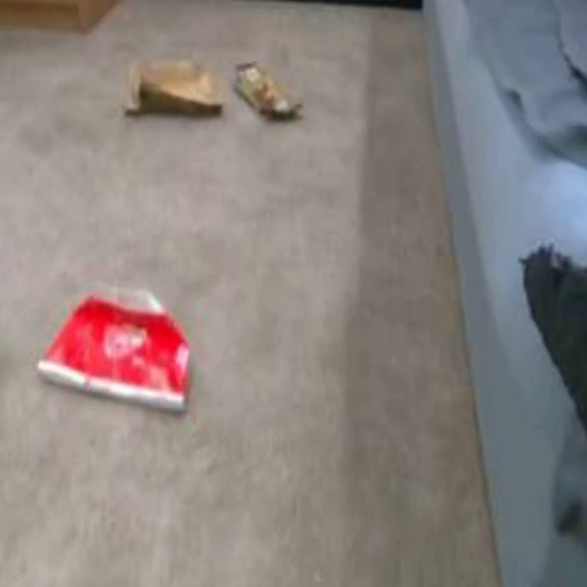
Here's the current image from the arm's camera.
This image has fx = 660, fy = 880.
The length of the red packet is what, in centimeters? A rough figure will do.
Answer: 15 cm
